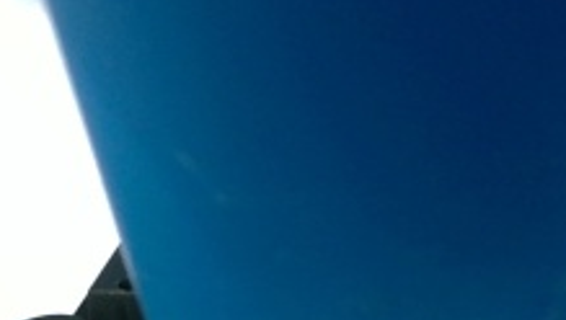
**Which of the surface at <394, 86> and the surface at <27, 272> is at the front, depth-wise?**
the surface at <394, 86>

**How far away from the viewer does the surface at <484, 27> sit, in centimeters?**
3.5cm

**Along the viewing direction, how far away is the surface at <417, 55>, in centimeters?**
3.6cm

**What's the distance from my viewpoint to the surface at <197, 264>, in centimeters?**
4.9cm

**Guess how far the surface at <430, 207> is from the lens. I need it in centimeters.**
4.2cm

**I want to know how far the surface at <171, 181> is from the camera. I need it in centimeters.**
4.4cm

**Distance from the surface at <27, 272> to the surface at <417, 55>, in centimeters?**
23.4cm

